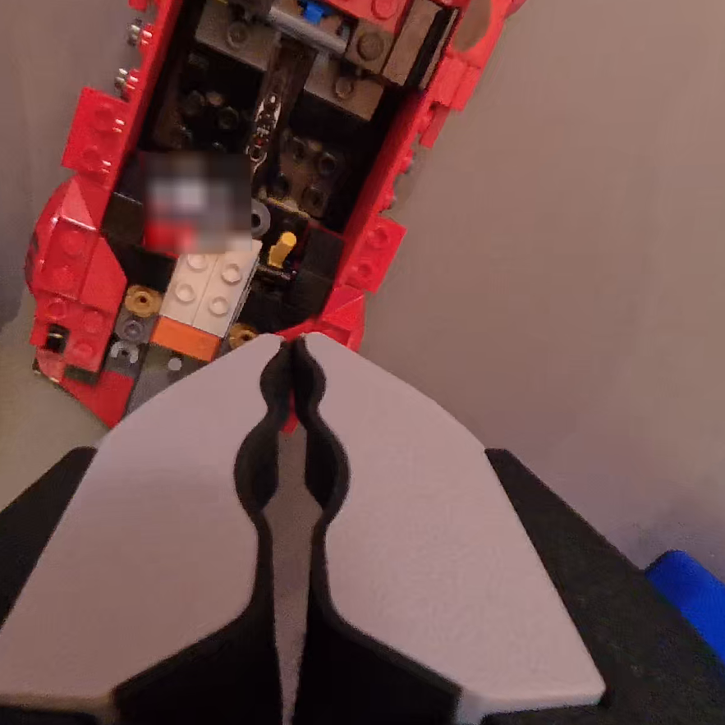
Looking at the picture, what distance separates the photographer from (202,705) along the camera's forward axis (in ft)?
0.222

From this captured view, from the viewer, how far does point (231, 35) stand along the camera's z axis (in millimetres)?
124

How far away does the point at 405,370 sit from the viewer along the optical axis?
7.09 inches

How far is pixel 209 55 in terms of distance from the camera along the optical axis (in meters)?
0.127

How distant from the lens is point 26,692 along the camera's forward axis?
0.197 ft

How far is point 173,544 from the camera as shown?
7.7 centimetres

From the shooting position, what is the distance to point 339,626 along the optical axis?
0.069m

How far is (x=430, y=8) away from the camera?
0.123 metres
